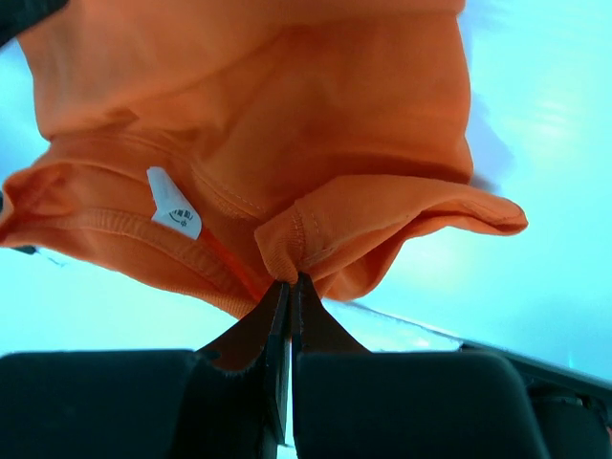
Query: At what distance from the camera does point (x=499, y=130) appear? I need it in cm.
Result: The distance from the camera to point (x=499, y=130) comes out to 17.9 cm.
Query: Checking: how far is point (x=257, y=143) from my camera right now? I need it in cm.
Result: Relative to the camera, point (x=257, y=143) sits at a depth of 18.1 cm.
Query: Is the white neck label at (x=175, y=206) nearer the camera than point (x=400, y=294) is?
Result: yes
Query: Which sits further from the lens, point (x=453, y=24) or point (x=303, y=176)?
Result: Of the two, point (x=303, y=176) and point (x=453, y=24), the farther is point (x=303, y=176).
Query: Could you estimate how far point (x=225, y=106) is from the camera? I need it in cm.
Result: Measured from the camera, point (x=225, y=106) is 18.0 cm away.
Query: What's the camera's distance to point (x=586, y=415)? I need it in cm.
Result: The depth at point (x=586, y=415) is 28.9 cm.
